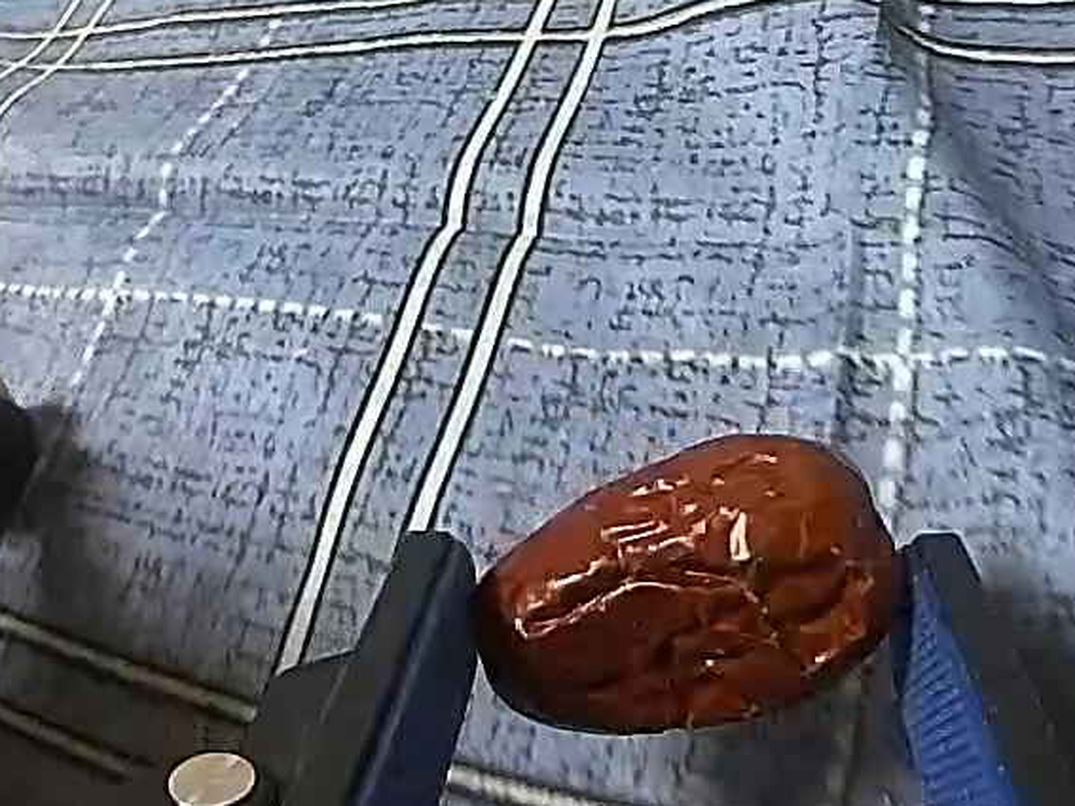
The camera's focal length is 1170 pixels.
Suppose a toy car drives from the wrinkled red date straight to the photo's left side. Does it have to cross the middle of the photo?
yes
If the camera wanted to lean toward the wrinkled red date, which way would it lean, left or right?
right
